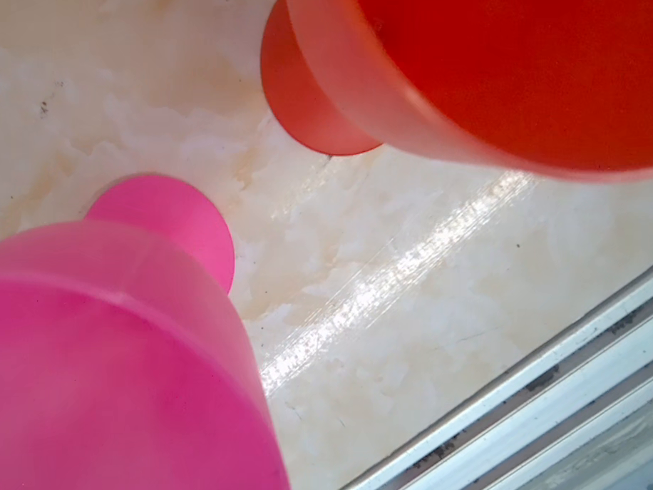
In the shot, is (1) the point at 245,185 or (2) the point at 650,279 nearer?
(1) the point at 245,185

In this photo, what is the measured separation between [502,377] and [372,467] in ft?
0.272

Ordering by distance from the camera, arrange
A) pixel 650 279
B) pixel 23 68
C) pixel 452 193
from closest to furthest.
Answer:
pixel 23 68 → pixel 452 193 → pixel 650 279

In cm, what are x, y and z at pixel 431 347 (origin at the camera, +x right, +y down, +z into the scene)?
(5.2, 5.1, 25.5)

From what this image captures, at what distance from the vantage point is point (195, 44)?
0.699ft

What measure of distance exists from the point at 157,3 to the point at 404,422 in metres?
0.223

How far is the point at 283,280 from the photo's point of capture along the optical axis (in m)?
0.236

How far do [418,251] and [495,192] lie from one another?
0.043 meters

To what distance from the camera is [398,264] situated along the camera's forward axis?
245 millimetres

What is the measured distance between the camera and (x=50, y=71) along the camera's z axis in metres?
0.203

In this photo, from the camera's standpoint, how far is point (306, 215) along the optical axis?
0.233m

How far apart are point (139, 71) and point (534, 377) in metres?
0.241

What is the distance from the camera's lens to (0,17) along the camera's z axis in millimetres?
196

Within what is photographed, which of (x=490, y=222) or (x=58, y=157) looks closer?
(x=58, y=157)

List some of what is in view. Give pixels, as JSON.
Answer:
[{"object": "pink wine glass", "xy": [14, 478]}]

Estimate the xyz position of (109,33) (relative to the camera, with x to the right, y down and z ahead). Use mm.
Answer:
(-95, -84, 206)

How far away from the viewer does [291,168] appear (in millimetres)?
229

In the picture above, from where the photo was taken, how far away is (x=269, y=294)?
236 mm
